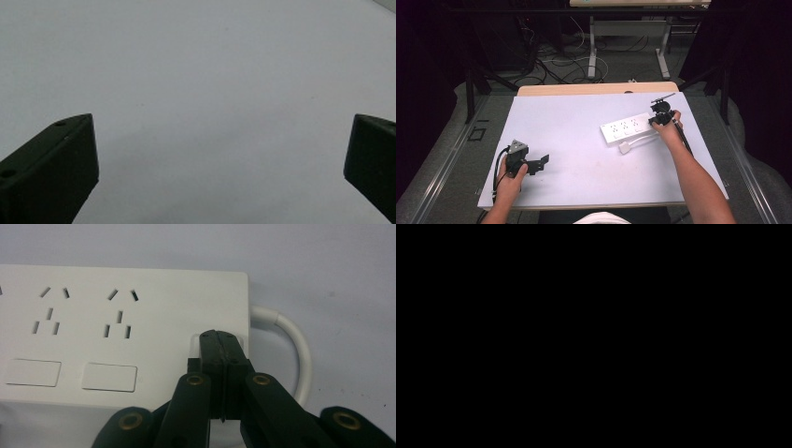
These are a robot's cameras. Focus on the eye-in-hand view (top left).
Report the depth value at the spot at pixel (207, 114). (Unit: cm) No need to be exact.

16 cm

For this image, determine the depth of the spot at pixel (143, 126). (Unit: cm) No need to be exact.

15 cm

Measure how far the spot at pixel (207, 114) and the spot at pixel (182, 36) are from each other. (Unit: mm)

67 mm

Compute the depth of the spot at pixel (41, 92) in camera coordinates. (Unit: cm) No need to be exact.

16 cm

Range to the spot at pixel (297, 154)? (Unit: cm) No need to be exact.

15 cm

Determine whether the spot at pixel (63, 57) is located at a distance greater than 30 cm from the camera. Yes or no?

no

